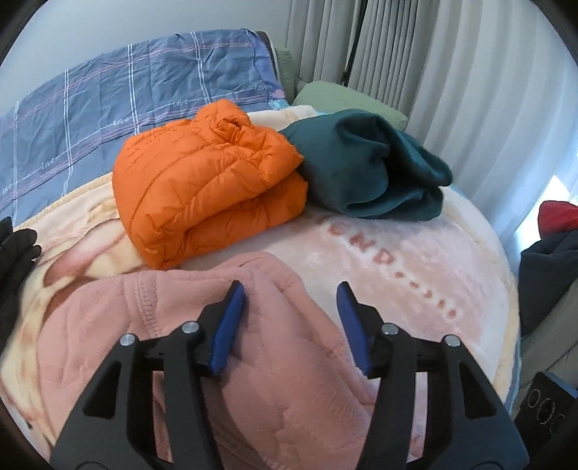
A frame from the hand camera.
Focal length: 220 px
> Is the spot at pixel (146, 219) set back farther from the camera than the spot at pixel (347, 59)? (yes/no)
no
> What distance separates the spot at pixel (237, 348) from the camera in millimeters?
97 mm
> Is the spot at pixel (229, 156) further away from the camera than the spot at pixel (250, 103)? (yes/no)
no
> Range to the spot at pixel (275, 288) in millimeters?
135 mm
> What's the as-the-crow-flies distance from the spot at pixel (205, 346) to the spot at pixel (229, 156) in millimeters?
203 mm
